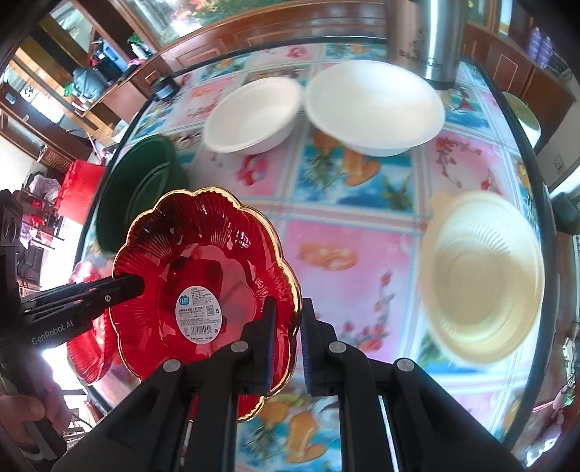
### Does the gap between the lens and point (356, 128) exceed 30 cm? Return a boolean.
False

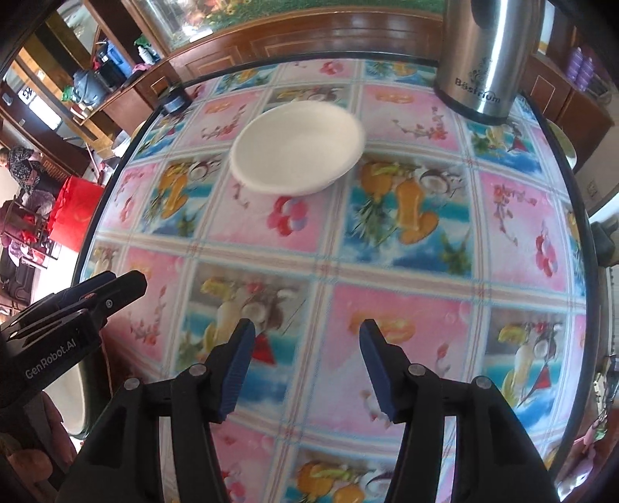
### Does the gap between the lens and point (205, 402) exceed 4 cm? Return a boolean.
True

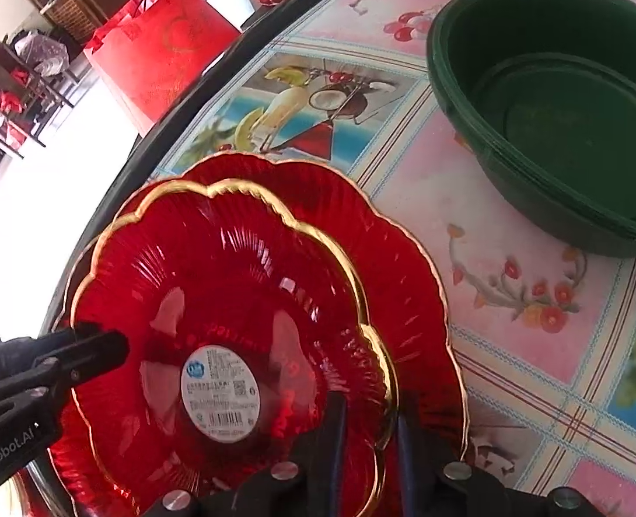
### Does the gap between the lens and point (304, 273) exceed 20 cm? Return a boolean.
False

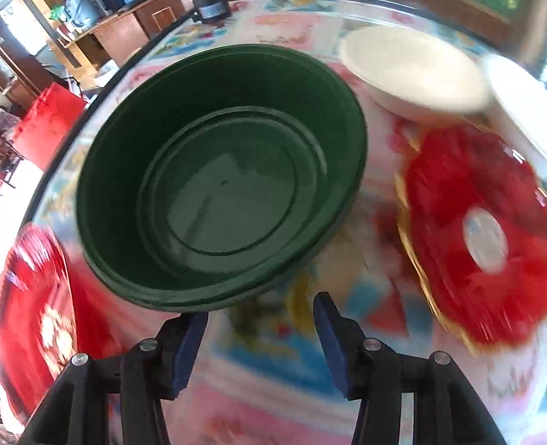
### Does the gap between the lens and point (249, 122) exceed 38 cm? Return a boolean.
False

